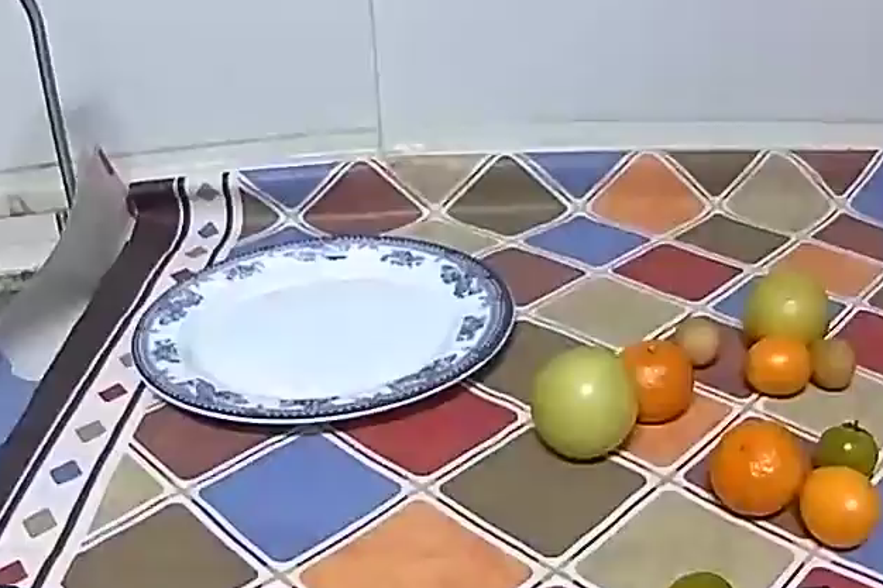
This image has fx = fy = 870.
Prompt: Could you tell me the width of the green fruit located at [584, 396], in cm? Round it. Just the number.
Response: 5

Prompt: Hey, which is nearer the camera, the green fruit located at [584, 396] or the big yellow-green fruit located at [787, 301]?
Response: green fruit

